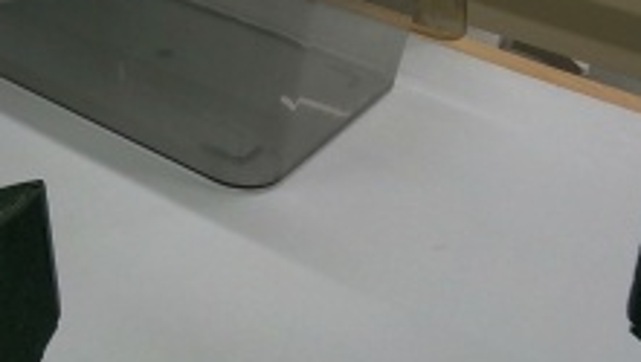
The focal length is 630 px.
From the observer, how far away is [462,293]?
0.232m

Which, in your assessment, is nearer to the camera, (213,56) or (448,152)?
(213,56)

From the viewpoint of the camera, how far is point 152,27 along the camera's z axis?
0.238 metres

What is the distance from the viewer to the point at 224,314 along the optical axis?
20.2 centimetres

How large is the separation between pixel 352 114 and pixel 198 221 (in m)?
0.112

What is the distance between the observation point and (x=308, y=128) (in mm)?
272

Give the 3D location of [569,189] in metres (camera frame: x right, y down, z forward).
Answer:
(0.119, 0.004, 0.309)

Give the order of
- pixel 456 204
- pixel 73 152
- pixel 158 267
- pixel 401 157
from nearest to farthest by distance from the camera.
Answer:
1. pixel 158 267
2. pixel 73 152
3. pixel 456 204
4. pixel 401 157

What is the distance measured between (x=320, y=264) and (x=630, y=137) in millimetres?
235

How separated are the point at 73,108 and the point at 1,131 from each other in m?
0.033

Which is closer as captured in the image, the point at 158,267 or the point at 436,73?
the point at 158,267

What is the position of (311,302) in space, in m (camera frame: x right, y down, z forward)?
(-0.003, 0.041, 0.214)

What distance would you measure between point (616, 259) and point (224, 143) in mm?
168

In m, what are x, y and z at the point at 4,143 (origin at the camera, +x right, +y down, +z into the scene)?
(-0.131, -0.016, 0.253)

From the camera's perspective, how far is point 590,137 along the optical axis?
36.1 cm

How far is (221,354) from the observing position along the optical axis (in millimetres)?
188

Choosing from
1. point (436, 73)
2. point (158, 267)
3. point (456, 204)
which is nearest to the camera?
point (158, 267)

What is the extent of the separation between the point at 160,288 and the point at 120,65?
101mm

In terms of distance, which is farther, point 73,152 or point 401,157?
point 401,157

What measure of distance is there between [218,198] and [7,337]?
0.175 m

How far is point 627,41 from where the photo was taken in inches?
52.68

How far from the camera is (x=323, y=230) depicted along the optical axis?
9.74 inches

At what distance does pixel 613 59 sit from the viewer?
1370 mm
